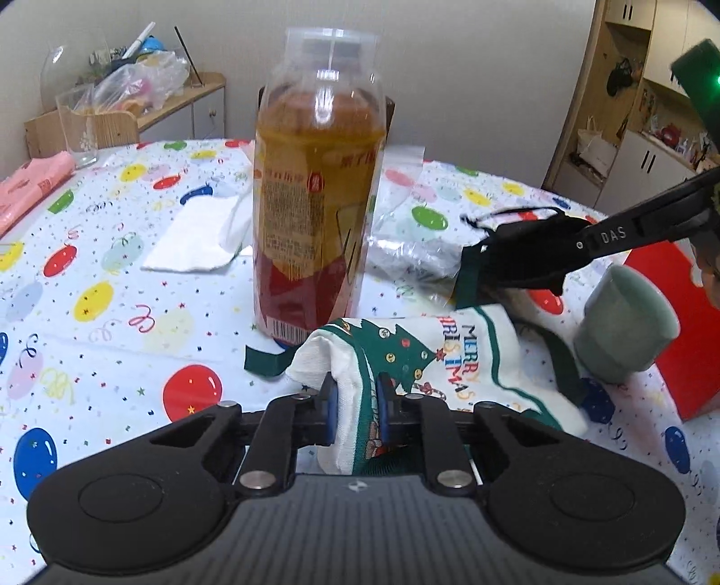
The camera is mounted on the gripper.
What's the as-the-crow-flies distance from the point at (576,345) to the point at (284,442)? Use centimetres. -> 27.1 centimetres or so.
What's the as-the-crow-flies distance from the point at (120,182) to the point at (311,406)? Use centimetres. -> 45.2 centimetres or so.
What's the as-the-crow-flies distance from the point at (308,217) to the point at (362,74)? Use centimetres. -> 7.2 centimetres or so.
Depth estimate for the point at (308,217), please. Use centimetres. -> 15.2 centimetres.
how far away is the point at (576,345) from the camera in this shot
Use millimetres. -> Close to 246 millimetres.
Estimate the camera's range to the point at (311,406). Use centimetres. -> Estimated at 10.3 centimetres.
